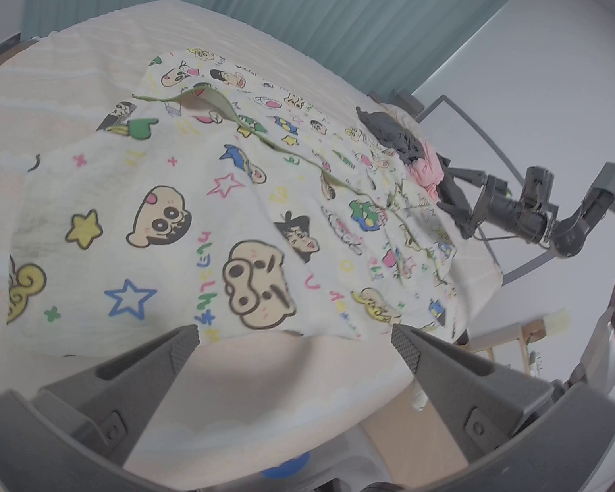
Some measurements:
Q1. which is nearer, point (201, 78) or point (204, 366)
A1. Point (204, 366)

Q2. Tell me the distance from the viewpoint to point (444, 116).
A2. Around 51.6 inches

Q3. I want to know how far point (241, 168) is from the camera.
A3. Around 6.1 inches

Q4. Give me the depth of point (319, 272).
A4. Around 7.1 inches

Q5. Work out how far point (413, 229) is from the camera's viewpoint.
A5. Around 14.8 inches

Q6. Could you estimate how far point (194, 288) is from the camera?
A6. Around 4.2 inches

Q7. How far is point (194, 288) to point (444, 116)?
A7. Around 78.9 inches

